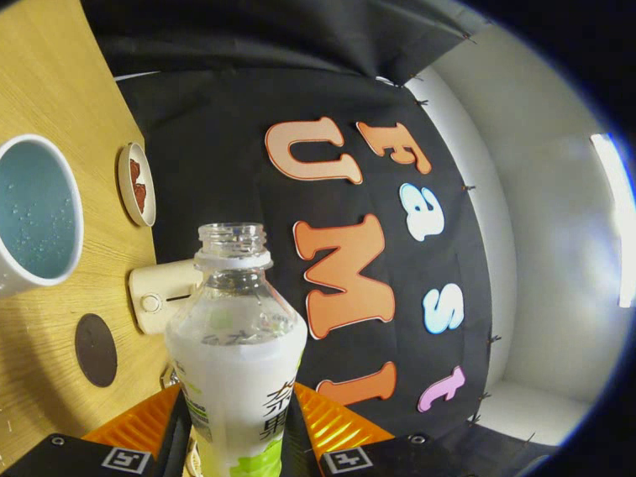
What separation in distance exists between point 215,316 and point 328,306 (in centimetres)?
66.5

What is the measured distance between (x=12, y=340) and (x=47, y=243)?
0.265 ft

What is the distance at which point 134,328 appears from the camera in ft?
0.928

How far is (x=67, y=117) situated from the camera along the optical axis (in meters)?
0.186

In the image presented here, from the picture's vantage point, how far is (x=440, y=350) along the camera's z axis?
88.3 centimetres

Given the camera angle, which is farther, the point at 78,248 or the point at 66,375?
the point at 66,375

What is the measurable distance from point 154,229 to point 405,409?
1058 mm

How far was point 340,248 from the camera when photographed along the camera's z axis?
0.780 m

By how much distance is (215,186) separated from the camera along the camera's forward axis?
2.325 feet

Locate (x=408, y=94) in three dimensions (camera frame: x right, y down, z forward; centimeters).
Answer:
(60.2, -96.1, 134.1)

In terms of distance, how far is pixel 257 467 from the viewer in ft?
0.313

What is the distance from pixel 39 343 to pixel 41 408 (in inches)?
2.04

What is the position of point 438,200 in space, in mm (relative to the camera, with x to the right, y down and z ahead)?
(509, -190, 1064)

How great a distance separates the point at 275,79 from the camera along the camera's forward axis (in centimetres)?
93.3

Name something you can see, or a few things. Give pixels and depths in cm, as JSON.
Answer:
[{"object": "open bottle", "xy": [238, 361], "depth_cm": 7.8}]

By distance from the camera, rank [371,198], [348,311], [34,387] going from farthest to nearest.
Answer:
[371,198] → [348,311] → [34,387]

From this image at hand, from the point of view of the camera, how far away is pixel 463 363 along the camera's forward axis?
94.4cm

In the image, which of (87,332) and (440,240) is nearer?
(87,332)
